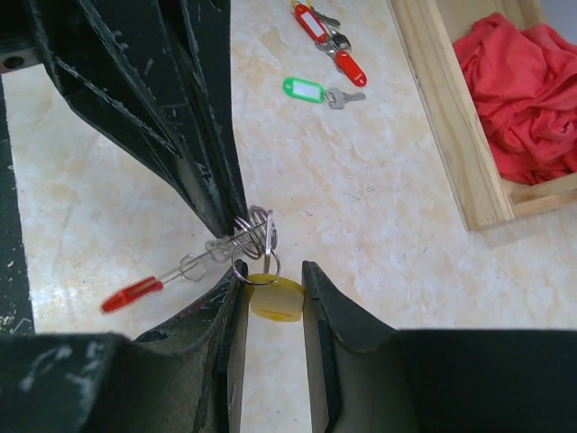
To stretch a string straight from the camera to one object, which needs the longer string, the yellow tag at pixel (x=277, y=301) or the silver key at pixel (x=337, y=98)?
The silver key.

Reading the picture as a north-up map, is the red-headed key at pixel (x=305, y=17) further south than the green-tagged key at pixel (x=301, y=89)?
No.

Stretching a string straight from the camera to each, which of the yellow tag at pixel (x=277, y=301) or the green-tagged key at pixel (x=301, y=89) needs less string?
The yellow tag.

